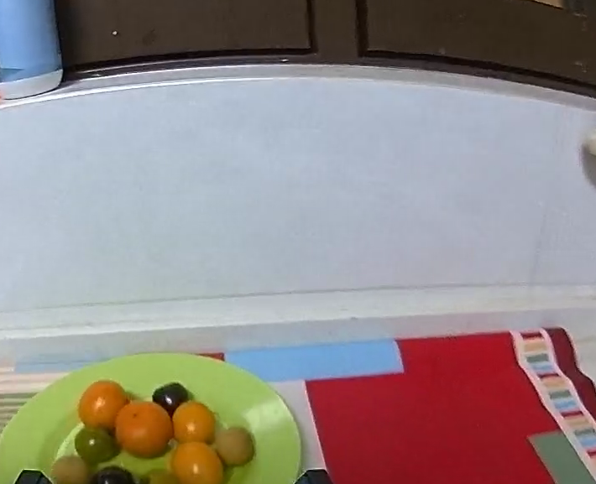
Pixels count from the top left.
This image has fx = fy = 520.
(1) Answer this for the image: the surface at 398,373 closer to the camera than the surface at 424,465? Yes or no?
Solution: no
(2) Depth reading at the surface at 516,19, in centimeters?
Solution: That's 46.1 cm.
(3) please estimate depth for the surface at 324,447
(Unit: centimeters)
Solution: The camera is 35.7 cm from the surface at 324,447.
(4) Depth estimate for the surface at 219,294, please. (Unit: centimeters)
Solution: 44.1 cm from the camera.
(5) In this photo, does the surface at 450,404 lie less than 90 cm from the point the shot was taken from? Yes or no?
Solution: yes
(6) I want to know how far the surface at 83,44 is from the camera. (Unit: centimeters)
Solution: Roughly 40.2 cm from the viewpoint.
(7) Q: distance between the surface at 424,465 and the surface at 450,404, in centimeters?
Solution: approx 7.5 cm
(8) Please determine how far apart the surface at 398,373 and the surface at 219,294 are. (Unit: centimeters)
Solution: Looks like 17.1 cm.
